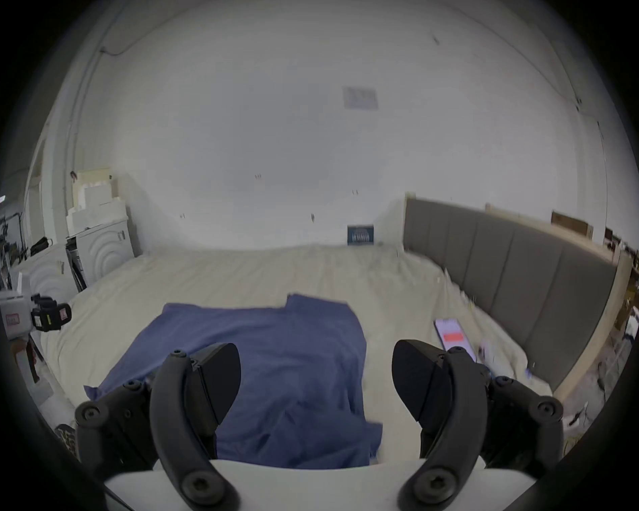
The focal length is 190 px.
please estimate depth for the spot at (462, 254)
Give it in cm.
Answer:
55.6 centimetres.
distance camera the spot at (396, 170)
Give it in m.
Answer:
1.094 metres.
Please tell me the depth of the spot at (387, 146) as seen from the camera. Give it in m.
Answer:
1.043 metres.
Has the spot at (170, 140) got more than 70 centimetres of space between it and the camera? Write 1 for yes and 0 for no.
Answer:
1
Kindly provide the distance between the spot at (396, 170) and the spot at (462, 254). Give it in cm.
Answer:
76.6 centimetres.
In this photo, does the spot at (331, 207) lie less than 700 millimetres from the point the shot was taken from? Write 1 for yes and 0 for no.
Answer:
0
